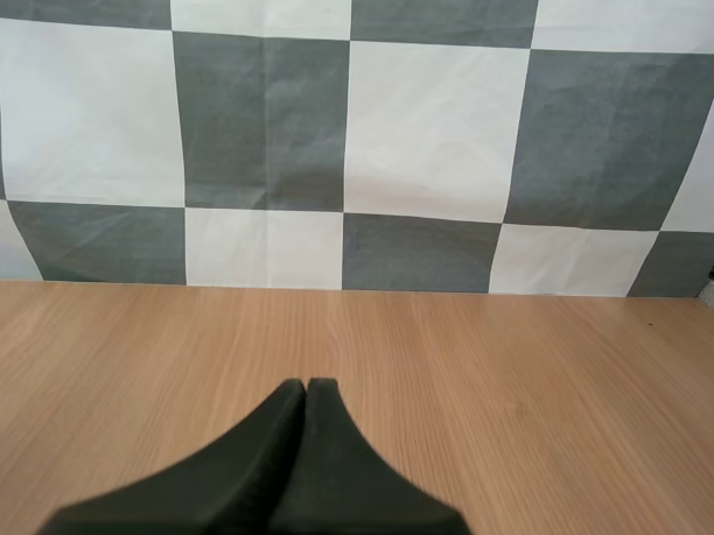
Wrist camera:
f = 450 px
Estimate depth: the surface at <140, 352>. (Unit: mm) No need to be exact. Say it as you would aloud. Answer: three hundred fifty-eight millimetres
Which is the more faraway one, the surface at <212, 231> or the surface at <30, 333>? Answer: the surface at <212, 231>
Judge whether the surface at <545, 16> lies more than 200 millimetres away from the camera. Yes or no? Answer: yes
How far are the surface at <709, 157> and the surface at <480, 490> from each other? (Unit: mm) No need to be exact. Say it as you would aloud. Answer: three hundred seventy millimetres
What is the depth value of the surface at <36, 291>? (Unit: mm) No need to be exact. Say it as you would aloud. Answer: four hundred twenty-six millimetres
